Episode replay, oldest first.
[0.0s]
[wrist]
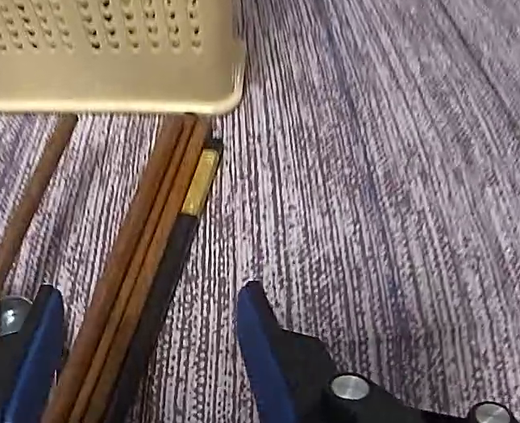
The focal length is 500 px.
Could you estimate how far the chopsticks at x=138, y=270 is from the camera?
17.2 centimetres
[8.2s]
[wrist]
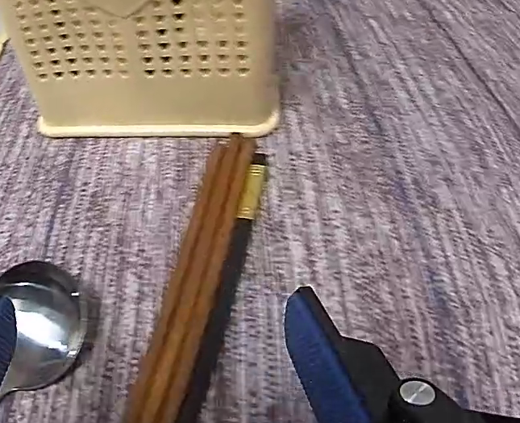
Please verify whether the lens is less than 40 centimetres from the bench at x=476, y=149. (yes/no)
yes
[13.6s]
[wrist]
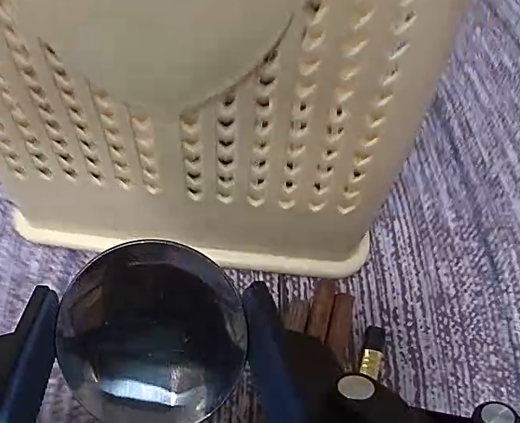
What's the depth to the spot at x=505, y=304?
17.2 centimetres
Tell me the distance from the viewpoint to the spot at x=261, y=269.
17.6 centimetres
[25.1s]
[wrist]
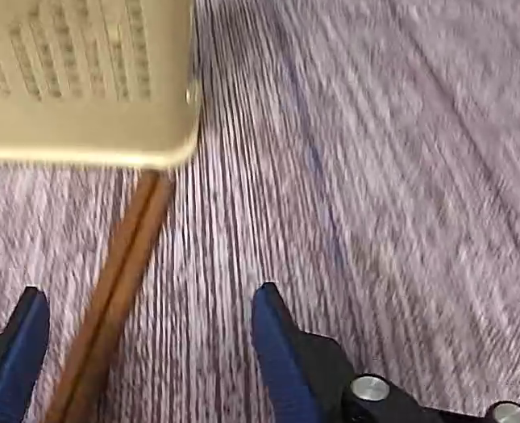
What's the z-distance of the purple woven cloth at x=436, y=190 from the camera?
20.9 centimetres
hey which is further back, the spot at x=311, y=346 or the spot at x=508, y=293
the spot at x=508, y=293
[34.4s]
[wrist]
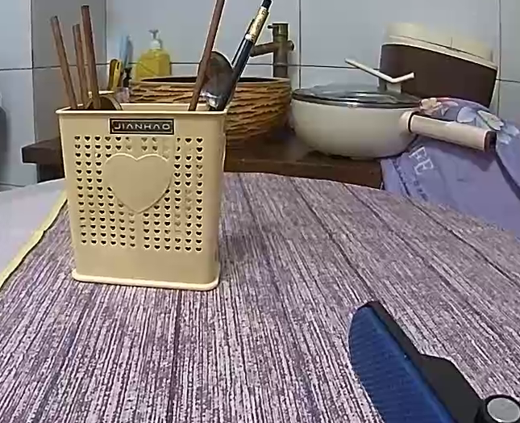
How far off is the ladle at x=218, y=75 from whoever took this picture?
41.6 centimetres
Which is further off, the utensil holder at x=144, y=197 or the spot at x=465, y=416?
the utensil holder at x=144, y=197
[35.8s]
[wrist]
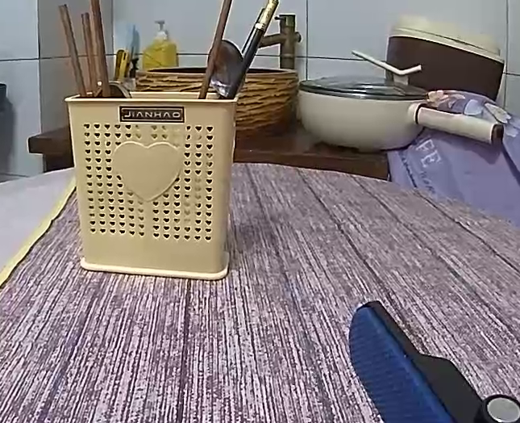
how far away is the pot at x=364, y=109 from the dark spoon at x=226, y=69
56.3 centimetres
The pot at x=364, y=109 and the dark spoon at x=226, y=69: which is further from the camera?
the pot
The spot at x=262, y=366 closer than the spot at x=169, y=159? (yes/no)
yes
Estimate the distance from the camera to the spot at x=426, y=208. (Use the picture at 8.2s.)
21.6 centimetres
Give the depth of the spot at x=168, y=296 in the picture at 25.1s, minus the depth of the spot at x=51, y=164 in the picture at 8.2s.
-6.8 centimetres
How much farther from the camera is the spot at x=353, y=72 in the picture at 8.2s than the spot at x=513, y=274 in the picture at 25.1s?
10.4 centimetres
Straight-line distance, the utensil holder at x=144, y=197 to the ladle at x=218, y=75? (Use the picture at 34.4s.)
12.2 centimetres
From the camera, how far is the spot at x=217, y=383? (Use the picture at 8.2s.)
16.4 centimetres
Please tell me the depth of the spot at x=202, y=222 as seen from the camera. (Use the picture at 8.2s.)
20.7 centimetres
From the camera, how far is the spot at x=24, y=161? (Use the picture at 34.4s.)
104.9 centimetres
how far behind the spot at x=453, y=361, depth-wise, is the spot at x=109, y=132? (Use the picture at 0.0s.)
6.1 centimetres
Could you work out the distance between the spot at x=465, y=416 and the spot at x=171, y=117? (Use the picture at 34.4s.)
34.0 centimetres
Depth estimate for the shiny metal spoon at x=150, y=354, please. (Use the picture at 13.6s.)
10.1 centimetres
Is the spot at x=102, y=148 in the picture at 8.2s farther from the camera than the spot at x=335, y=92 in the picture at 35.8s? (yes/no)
no
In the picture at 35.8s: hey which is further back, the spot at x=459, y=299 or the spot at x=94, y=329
the spot at x=459, y=299
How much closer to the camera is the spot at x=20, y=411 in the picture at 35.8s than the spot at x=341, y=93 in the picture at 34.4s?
75.1 centimetres
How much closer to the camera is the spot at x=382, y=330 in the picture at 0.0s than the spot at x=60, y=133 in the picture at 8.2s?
8.6 centimetres
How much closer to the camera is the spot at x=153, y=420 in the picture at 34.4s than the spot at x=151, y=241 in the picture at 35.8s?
15.9 centimetres
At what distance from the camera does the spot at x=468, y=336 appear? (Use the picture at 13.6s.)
16.4 centimetres
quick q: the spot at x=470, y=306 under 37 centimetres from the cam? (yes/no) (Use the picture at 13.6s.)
yes
